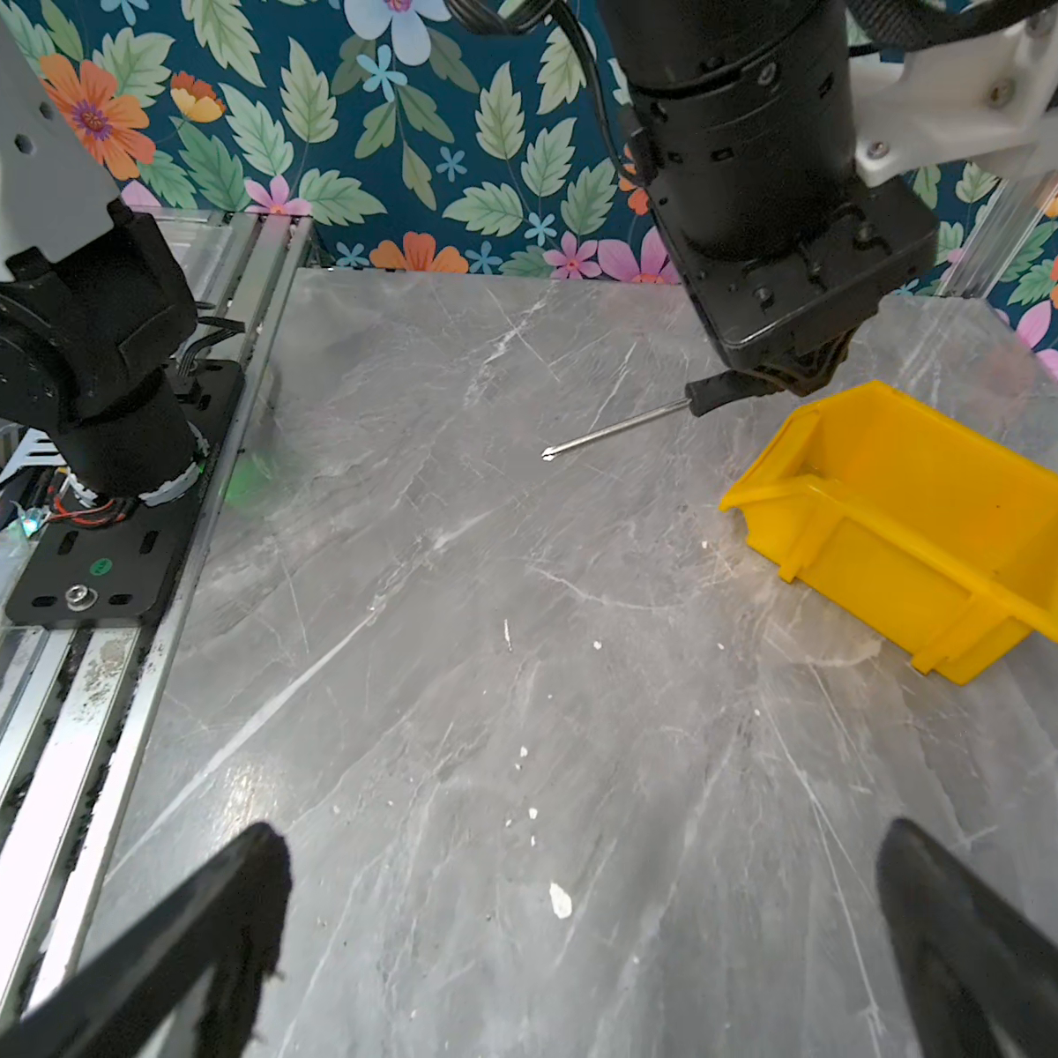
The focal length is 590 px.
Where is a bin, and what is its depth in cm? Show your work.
Pixel: (882, 567)
Endpoints: (866, 624), (969, 429)
Size in the image = √((969 − 866)² + (624 − 429)²) = 221 px
Actual size ≈ 12.7 cm
Distance = focal length × actual size ÷ size in the image = 590 × 12.7 ÷ 221 = 33.9 cm
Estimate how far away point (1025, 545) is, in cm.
36.3
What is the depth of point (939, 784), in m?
0.315
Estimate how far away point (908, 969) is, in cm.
8.1
